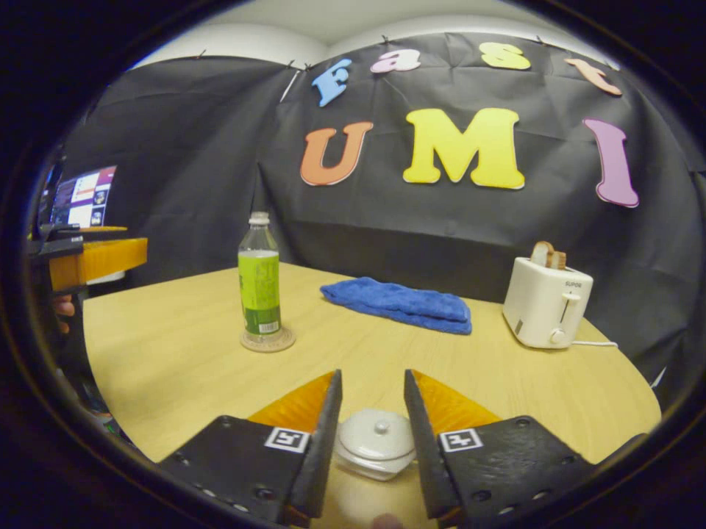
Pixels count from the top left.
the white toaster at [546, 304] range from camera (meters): 0.302
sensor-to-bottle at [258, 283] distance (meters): 0.323
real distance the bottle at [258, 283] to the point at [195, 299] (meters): 0.318
